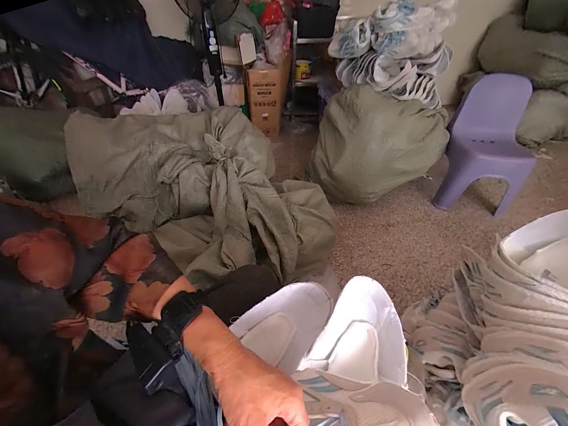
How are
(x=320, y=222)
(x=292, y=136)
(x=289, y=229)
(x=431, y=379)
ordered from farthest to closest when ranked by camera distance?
1. (x=292, y=136)
2. (x=320, y=222)
3. (x=289, y=229)
4. (x=431, y=379)

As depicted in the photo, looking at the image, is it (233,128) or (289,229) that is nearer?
(289,229)

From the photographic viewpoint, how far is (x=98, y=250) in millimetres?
270

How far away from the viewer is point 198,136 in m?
1.077

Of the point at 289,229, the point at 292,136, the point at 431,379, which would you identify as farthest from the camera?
the point at 292,136

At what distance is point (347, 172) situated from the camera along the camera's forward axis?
1.119m

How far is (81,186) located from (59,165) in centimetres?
64.5

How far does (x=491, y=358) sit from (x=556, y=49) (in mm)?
2079

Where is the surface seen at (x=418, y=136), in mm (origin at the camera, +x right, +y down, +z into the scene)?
(590, -337, 1055)

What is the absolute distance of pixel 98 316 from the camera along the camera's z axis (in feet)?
0.928

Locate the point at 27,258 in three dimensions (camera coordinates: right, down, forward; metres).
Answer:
(-0.216, 0.039, 0.202)

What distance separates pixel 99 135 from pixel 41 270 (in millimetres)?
864

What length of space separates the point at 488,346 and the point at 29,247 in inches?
24.56

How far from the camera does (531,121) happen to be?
1.598 meters

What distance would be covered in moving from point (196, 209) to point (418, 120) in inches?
38.98

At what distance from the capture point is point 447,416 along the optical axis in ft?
1.575

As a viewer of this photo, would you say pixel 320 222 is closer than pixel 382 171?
Yes

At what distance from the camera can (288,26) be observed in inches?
52.68

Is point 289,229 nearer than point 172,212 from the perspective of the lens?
Yes

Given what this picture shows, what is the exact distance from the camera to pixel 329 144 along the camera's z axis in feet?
3.839

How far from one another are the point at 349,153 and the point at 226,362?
3.357ft

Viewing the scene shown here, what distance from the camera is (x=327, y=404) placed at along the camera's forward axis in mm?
287

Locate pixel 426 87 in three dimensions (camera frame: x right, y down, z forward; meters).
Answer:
(0.638, -0.562, 1.078)
